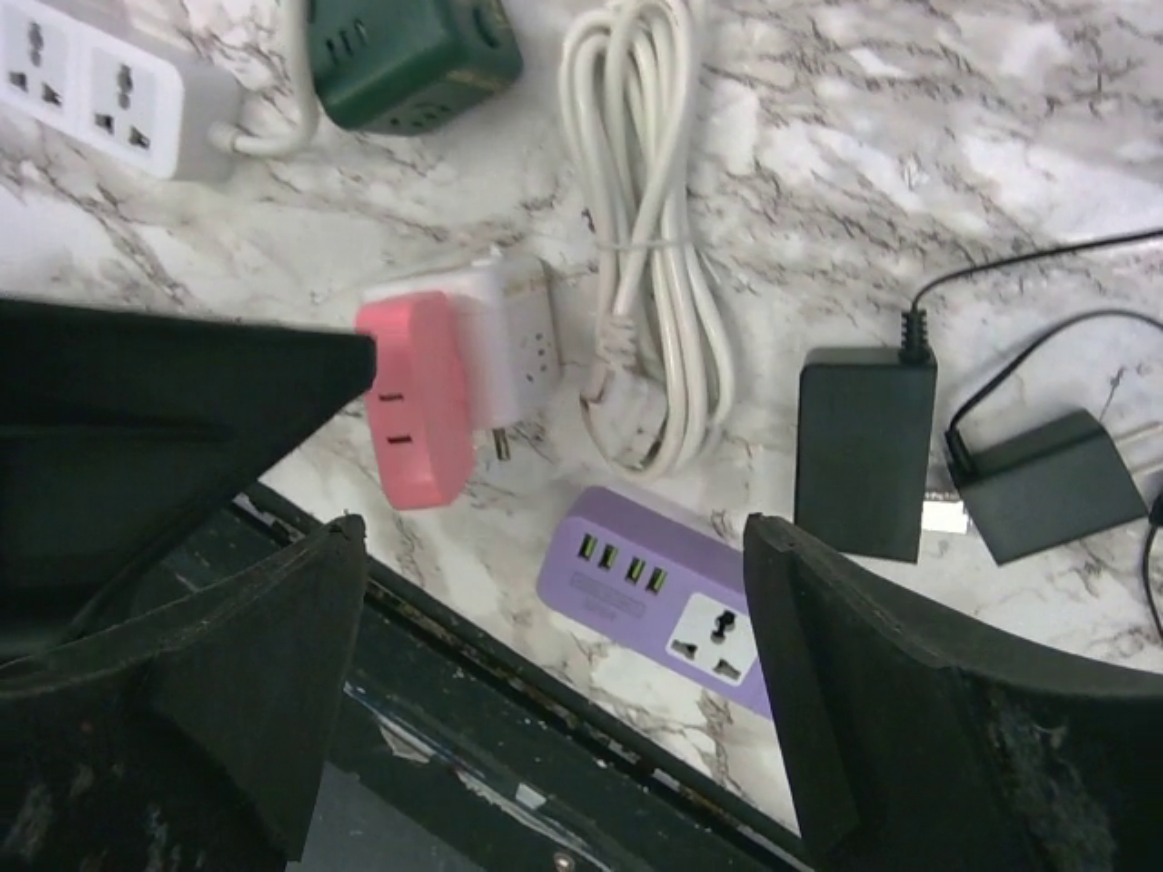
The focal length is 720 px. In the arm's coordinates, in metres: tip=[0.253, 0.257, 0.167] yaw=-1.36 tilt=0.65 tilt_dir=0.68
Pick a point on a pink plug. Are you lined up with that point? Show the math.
Pink plug: at (418, 400)
Where the gripper would land if it went straight down: (684, 395)
Gap right in the picture ≈ -0.063 m
Gap up in the picture ≈ 0.013 m
Picture right, in the arm's axes = (cos(yaw), sin(yaw)) = (cos(-1.36), sin(-1.36)) = (0.209, -0.978)
Picture up, in the arm's axes = (-sin(yaw), cos(yaw)) = (0.978, 0.209)
Move = gap right * picture right + gap up * picture up = -0.063 * (0.209, -0.978) + 0.013 * (0.978, 0.209) = (0.000, 0.064) m
New position = tip + move = (0.253, 0.257) + (0.000, 0.064) = (0.253, 0.321) m
Length of the move = sqrt(0.000^2 + 0.064^2) = 0.064 m
Lined up (within 0.02 m)? 0.064 >= 0.02, so no
